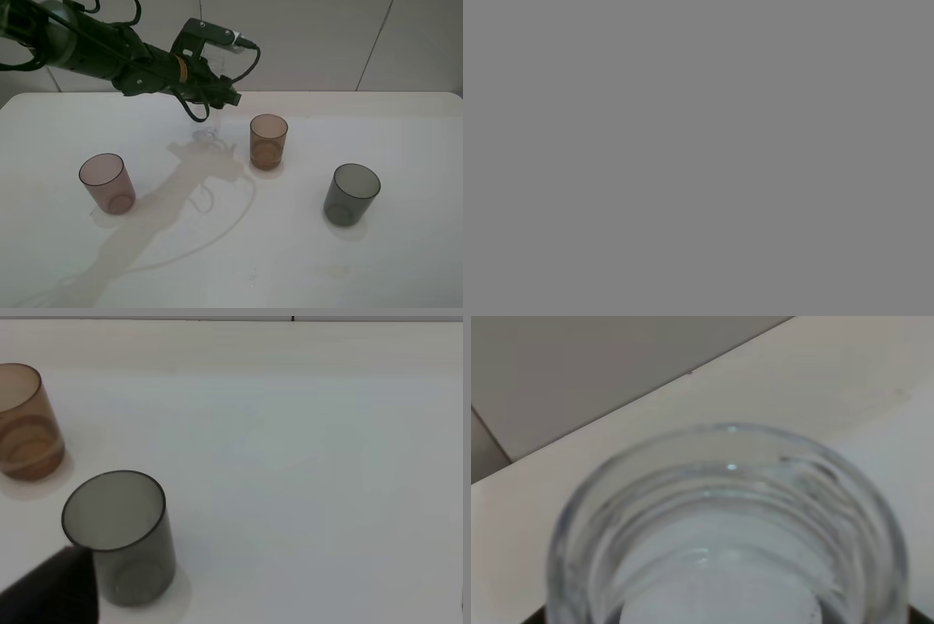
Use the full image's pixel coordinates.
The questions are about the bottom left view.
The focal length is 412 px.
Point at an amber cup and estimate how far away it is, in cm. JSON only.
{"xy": [24, 423], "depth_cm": 38.6}
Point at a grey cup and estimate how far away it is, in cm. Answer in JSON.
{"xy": [120, 536], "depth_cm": 34.0}
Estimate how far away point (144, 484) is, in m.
0.323
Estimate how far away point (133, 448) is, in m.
0.464
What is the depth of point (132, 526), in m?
0.341
